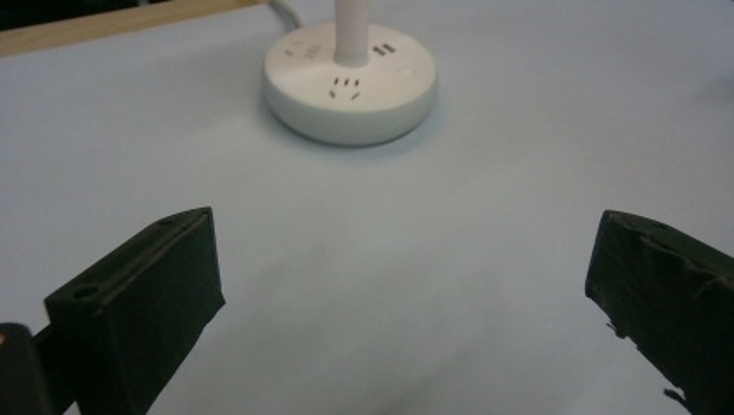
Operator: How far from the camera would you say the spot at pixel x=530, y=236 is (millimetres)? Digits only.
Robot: 203
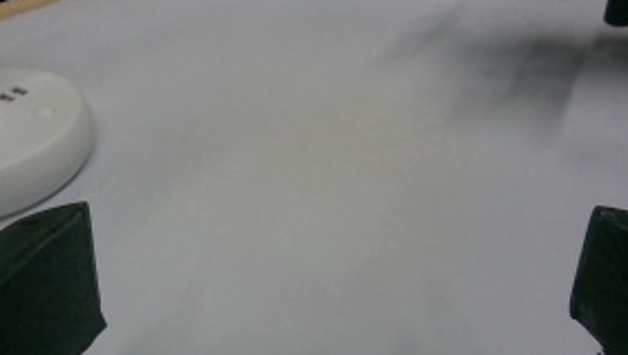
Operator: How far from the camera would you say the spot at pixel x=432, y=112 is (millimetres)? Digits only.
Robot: 326
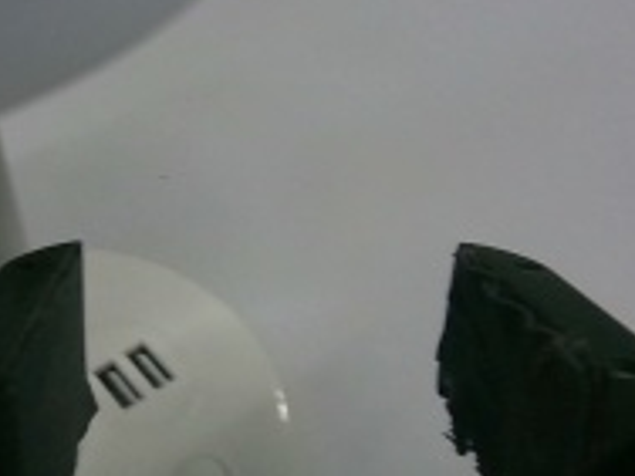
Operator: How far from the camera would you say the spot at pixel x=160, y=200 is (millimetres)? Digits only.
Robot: 245
